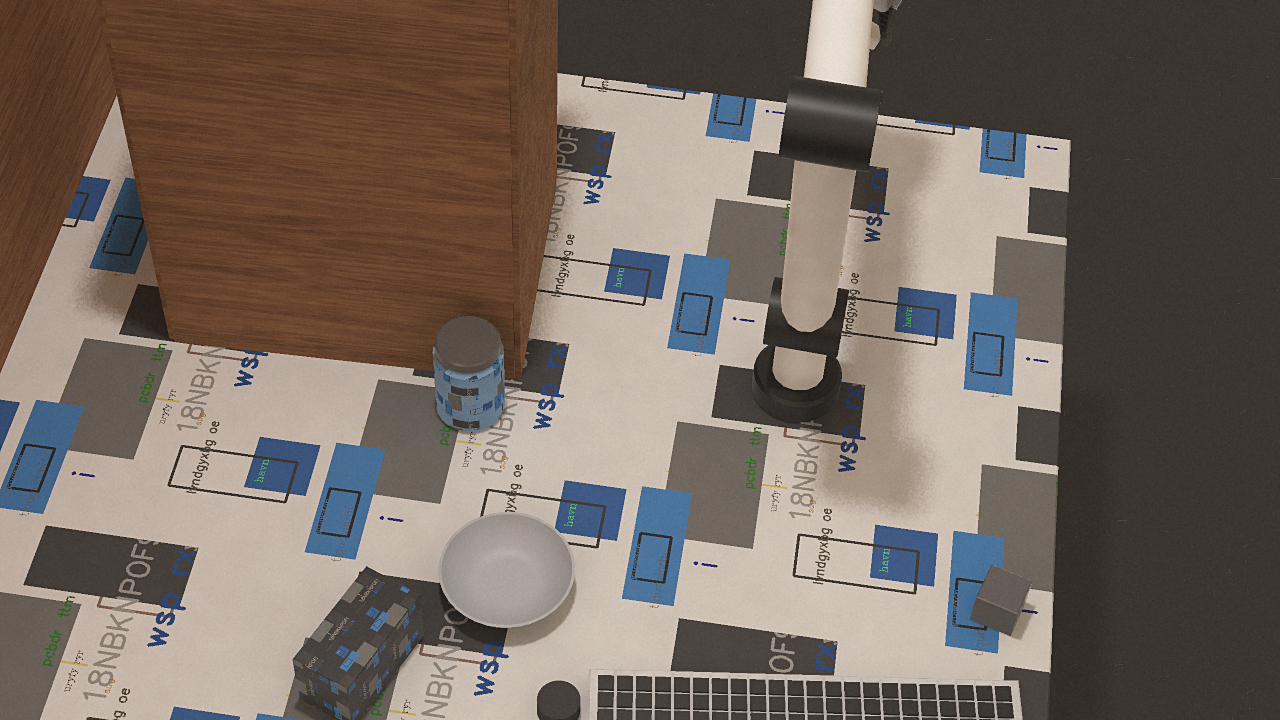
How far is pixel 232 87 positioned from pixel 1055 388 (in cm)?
97.1

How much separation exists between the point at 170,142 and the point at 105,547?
43.3cm

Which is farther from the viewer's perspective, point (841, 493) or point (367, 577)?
point (841, 493)

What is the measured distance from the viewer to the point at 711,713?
2176 millimetres

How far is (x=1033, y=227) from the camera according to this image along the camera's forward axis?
2.61 meters

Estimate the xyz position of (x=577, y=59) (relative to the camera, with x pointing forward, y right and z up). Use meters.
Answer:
(3.776, -0.108, 0.518)

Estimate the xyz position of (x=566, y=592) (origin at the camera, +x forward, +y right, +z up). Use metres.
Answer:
(2.234, -0.075, -0.237)

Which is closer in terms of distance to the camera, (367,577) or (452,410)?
(367,577)

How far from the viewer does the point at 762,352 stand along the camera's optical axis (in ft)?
7.98

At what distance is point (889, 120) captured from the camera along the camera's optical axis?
2710 mm

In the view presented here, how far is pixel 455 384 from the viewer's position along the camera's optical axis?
7.628 ft

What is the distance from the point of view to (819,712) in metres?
2.18

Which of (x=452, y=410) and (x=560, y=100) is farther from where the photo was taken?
(x=560, y=100)

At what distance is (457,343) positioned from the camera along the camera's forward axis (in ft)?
7.61

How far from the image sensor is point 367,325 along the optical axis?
2394mm

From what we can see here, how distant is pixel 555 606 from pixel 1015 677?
47.4cm

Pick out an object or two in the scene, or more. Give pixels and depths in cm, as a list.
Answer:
- cap (558,701): 216.9 cm
- box (359,646): 213.4 cm

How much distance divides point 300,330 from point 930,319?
0.71 meters
